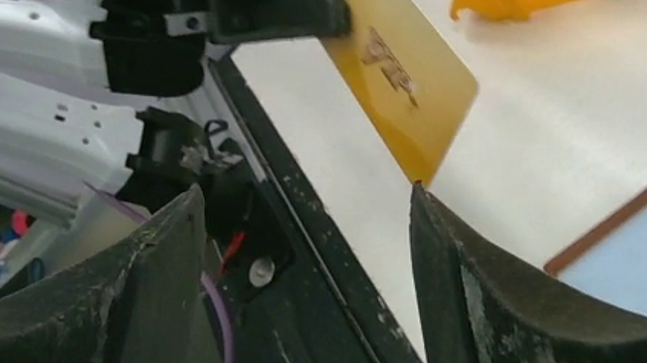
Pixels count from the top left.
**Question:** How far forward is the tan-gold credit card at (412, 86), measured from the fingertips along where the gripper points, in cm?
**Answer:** 4.6 cm along the approach axis.

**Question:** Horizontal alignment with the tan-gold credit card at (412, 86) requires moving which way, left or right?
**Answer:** It's right for the tan-gold credit card at (412, 86).

